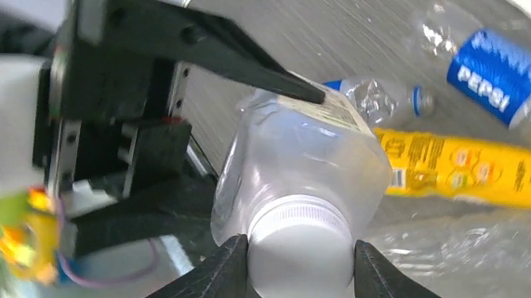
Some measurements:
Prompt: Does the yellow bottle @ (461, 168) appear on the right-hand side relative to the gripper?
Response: yes

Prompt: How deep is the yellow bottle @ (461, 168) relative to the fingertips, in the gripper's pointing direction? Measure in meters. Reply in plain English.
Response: For the fingertips to be even with the yellow bottle @ (461, 168), the arm must advance 0.160 meters.

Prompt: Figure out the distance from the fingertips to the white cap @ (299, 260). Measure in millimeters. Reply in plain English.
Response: The Euclidean distance from the gripper fingertips to the white cap @ (299, 260) is 11 millimeters.

